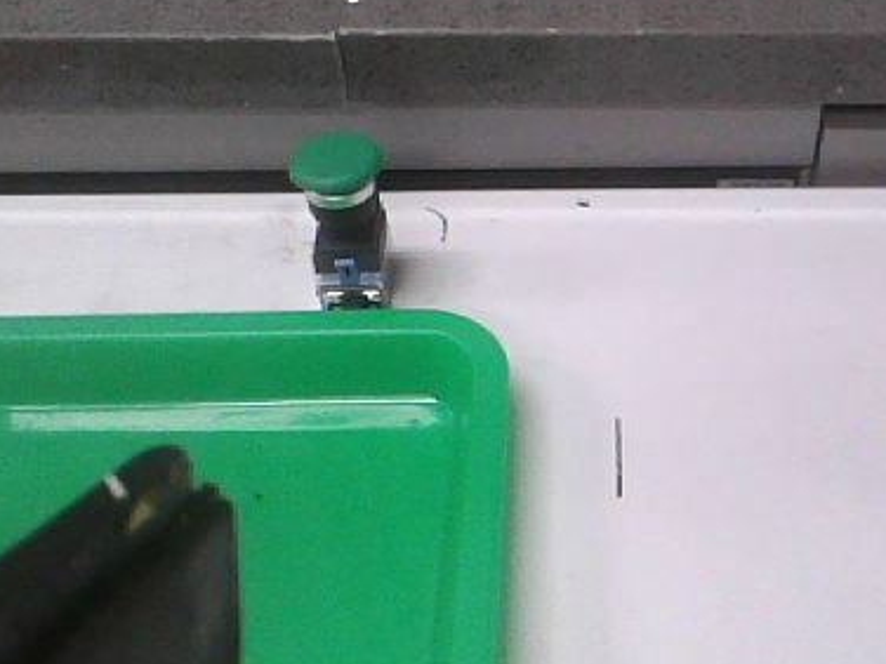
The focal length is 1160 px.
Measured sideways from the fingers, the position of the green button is 0.11 metres left.
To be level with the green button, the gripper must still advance 0.36 metres.
